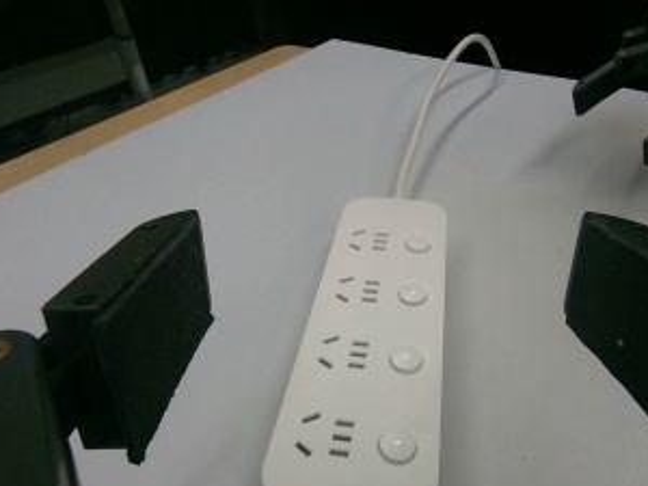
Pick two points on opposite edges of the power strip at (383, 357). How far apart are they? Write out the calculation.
Physical size ≈ 6.6 cm
Opposite edges: (298, 355), (440, 360)
Apparent size = √((440 - 298)² + (360 - 355)²) = 142 px
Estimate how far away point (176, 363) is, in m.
0.090
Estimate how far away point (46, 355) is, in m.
0.069
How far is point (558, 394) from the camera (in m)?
0.234
